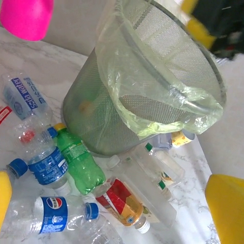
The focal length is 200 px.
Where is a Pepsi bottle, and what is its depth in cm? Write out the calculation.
Location: (58, 214)
Edge pixels: (44, 196), (50, 232)
Size in the image = sqrt((50 - 44)^2 + (232 - 196)^2) = 36 px
Real size: about 5.6 cm
Distance = focal length * real size / size in the image = 200 * 5.6 / 36 = 31.1 cm
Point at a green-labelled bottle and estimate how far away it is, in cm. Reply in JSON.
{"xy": [78, 162], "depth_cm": 39.7}
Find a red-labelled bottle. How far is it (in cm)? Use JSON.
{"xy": [122, 203], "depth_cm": 40.3}
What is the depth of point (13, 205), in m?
0.321
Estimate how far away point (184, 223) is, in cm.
54.5
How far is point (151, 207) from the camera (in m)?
0.448
